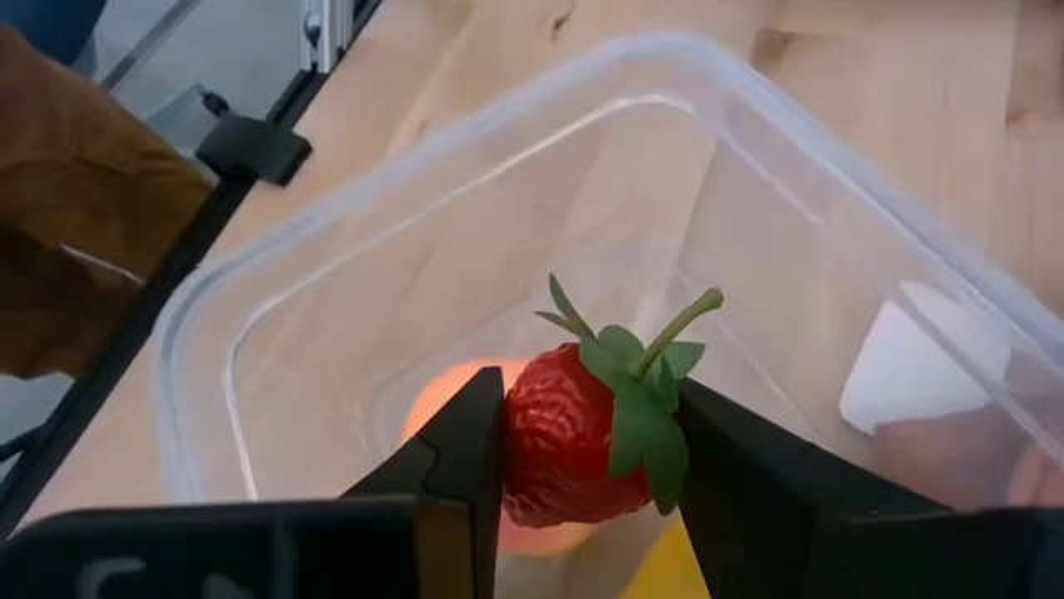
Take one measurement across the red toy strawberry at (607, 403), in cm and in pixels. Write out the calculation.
True size ≈ 2.8 cm
Edge pixels: (516, 384), (672, 418)
Size in the image = √((672 - 516)² + (418 - 384)²) = 160 px
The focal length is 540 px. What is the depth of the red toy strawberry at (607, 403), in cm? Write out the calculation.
Depth = focal length × true size / size in the image = 540 × 2.8 / 160 = 9.4 cm
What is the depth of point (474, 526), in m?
0.061
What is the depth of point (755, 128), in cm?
20.9
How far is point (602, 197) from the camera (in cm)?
21.0
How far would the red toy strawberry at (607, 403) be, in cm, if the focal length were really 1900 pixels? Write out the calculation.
Depth = focal length × true size / size in the image = 1900 × 2.8 / 160 = 33.2 cm
